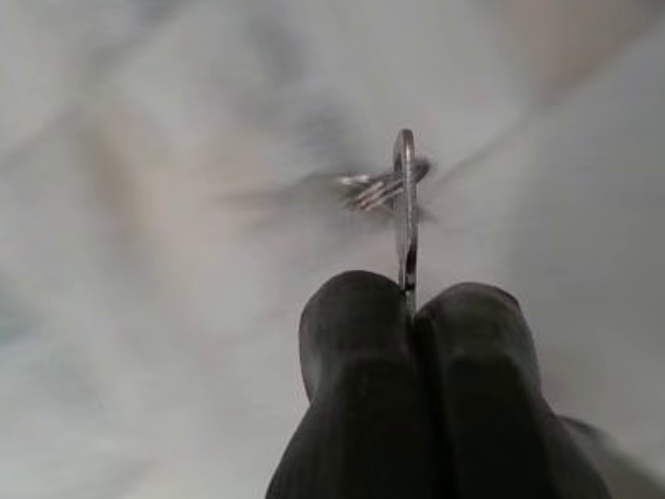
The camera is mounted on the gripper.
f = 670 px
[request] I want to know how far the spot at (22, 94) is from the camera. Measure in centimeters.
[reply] Roughly 89.0 cm from the viewpoint.
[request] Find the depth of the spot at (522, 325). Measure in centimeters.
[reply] Estimated at 8.7 cm.
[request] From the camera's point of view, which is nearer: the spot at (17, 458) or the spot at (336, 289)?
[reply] I'd say the spot at (336, 289).
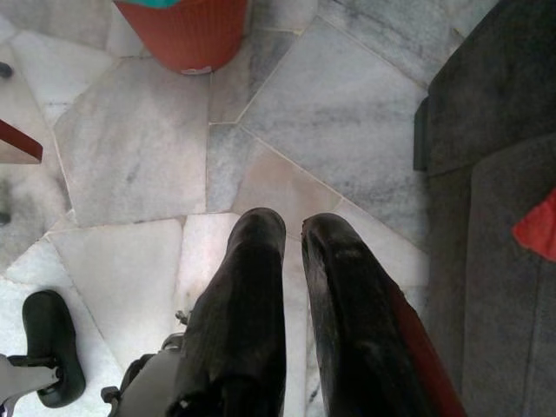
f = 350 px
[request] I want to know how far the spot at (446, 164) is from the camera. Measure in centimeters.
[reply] Roughly 53.4 cm from the viewpoint.
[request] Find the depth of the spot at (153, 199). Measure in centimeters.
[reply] Estimated at 64.4 cm.
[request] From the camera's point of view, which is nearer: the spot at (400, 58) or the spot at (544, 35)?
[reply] I'd say the spot at (544, 35).
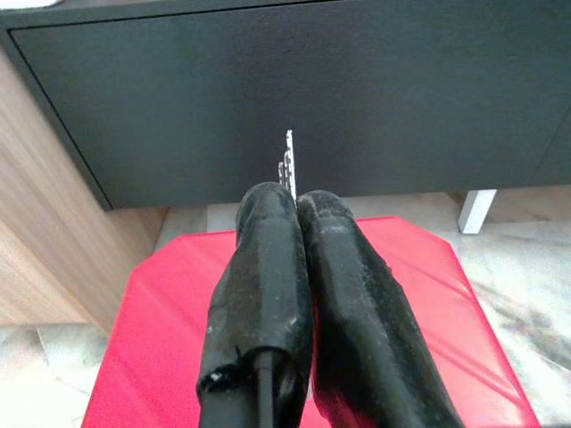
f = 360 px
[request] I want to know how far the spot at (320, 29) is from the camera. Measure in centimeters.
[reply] Roughly 43.5 cm from the viewpoint.
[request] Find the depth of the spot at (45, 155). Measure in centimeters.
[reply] Estimated at 56.2 cm.
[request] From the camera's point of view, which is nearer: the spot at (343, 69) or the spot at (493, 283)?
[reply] I'd say the spot at (343, 69).
